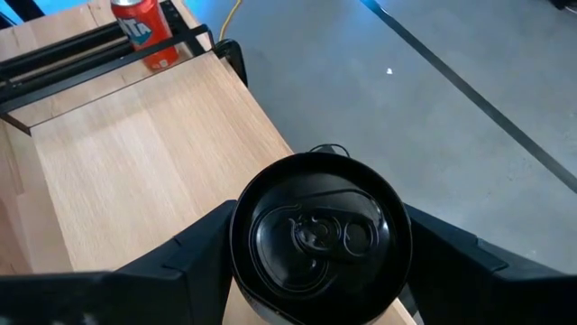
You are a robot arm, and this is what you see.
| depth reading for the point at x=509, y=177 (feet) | 4.6 |
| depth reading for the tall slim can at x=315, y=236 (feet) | 0.3 |
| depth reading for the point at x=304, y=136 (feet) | 4.8 |
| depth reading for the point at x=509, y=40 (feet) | 5.9 |
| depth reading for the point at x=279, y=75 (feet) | 5.4 |
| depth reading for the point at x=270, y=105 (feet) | 5.1 |
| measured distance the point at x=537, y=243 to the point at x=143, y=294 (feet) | 5.4 |
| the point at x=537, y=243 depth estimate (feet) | 4.1 |
